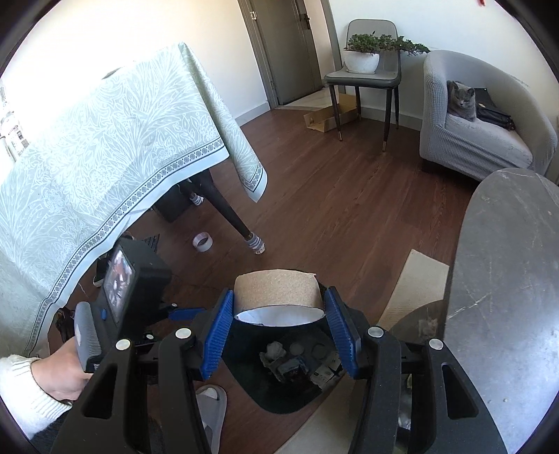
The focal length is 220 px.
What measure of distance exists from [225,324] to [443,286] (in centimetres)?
73.5

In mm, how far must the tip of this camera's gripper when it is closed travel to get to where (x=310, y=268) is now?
609

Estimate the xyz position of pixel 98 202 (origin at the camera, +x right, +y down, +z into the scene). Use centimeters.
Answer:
(-33.2, -6.1, 28.7)

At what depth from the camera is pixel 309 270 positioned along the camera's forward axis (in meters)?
0.720

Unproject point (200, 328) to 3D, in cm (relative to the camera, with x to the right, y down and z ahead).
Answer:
(-3.2, 3.9, 7.8)

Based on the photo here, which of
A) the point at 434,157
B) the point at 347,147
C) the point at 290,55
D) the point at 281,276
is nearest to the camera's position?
the point at 281,276

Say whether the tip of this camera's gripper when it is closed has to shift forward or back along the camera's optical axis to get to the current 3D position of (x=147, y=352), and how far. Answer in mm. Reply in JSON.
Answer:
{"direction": "back", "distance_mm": 64}

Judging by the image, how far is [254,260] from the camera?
2.620 feet

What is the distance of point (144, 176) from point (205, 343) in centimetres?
40.0

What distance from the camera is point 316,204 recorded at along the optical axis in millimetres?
914

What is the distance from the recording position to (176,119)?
13.18 inches

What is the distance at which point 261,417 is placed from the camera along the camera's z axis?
1.434 ft

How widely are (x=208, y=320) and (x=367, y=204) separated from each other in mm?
881

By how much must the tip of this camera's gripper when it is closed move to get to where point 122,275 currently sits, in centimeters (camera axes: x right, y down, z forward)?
(-12.6, -0.5, 0.6)

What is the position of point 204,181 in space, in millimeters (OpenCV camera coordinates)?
(-206, -149, 560)

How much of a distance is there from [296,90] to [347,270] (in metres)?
2.218

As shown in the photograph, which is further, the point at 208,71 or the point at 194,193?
the point at 208,71

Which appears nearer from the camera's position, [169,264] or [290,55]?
[169,264]

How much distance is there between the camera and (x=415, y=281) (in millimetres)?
585

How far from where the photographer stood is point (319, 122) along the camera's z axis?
56.07 inches

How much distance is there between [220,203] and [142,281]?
51.7 cm

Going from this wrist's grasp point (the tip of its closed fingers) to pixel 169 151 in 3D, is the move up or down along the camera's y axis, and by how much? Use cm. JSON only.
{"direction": "up", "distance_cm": 20.3}

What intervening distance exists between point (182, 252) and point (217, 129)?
672mm

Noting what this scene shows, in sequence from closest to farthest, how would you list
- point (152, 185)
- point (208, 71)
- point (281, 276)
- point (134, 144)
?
point (281, 276)
point (134, 144)
point (152, 185)
point (208, 71)

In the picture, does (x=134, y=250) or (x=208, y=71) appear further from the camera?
(x=208, y=71)

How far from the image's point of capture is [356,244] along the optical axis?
739 mm

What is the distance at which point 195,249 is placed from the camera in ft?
2.975
